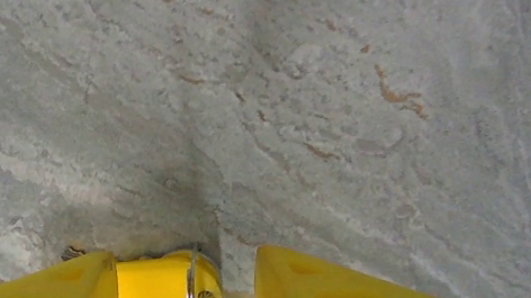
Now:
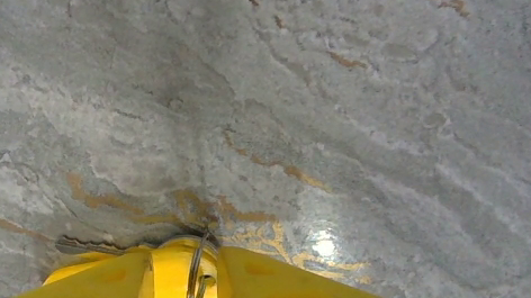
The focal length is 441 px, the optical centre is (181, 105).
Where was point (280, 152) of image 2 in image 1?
[264, 233]
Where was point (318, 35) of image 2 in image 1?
[296, 128]
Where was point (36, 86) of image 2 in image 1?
[52, 160]
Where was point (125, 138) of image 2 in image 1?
[125, 212]
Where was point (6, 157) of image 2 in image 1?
[18, 223]
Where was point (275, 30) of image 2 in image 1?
[258, 123]
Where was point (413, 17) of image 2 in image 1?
[379, 117]
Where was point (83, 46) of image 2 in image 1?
[95, 128]
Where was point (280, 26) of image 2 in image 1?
[263, 119]
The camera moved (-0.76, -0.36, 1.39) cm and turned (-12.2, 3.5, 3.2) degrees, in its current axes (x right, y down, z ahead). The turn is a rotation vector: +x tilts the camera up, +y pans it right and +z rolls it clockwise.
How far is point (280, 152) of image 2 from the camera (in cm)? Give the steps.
Match in image 1: (264, 233)
Lens distortion: small
Without the rotation = (264, 233) rotated by (12.2, -3.5, -3.2) degrees = (238, 131)
Parallax in x = 238 - 280 = -42 px
Pixels from centre = 238 - 181 = 57 px
Depth = (focal length × move right - pixels from centre × move ahead) / parallax = (441 × (-0.76) - 57 × 1.39) / (-42) = (-335.16 - 79.23) / (-42) = -414.39 / (-42) = 9.9 cm
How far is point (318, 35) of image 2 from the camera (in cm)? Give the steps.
Match in image 1: (296, 128)
Lens distortion: small
Without the rotation = (296, 128) rotated by (12.2, -3.5, -3.2) degrees = (267, 28)
Parallax in x = 267 - 318 = -51 px
Pixels from centre = 267 - 181 = 86 px
Depth = (focal length × move right - pixels from centre × move ahead) / parallax = (441 × (-0.76) - 86 × 1.39) / (-51) = (-335.16 - 119.54) / (-51) = -454.7 / (-51) = 8.9 cm
